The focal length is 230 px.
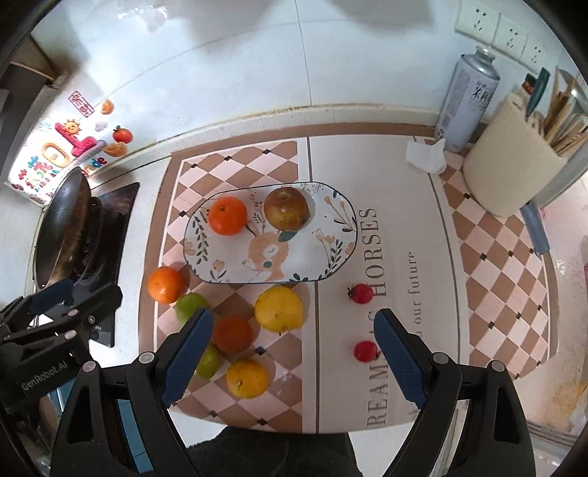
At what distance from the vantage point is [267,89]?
1.132 feet

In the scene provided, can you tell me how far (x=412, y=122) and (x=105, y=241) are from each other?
0.767 metres

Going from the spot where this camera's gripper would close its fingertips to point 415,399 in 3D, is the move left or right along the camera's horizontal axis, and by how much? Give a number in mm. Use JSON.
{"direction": "right", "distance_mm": 43}

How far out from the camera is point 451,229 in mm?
316

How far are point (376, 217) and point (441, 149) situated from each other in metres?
0.192

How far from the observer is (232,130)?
0.426 m

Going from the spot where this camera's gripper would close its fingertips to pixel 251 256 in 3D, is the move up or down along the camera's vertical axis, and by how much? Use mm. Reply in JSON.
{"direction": "up", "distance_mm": 25}

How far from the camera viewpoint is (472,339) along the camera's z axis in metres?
0.256

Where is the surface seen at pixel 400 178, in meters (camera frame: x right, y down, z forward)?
(0.192, -0.126, 0.358)

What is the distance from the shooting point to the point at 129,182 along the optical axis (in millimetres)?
476

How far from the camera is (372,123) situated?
40.6cm

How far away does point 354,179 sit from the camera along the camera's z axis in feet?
1.215

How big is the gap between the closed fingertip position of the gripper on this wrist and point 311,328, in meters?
0.196

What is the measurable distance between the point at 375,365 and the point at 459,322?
15.1 centimetres

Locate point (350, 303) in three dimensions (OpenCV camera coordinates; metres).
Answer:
(0.083, 0.077, 0.310)

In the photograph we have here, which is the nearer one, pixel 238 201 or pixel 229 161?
pixel 238 201

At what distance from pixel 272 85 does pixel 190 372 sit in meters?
0.436

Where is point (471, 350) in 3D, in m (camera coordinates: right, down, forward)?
(0.286, 0.163, 0.250)

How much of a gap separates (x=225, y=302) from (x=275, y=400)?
17.1 centimetres

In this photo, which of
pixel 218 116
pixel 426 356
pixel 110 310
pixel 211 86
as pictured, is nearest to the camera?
pixel 426 356

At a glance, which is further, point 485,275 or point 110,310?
point 485,275

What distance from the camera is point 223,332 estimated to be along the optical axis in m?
0.277

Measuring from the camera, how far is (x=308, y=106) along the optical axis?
0.388 meters

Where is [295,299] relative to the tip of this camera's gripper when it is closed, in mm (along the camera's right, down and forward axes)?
(2, 27, 151)

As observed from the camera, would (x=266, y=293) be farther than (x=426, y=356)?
Yes

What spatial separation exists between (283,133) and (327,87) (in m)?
0.135

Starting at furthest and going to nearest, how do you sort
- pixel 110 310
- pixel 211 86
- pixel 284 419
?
pixel 211 86
pixel 284 419
pixel 110 310
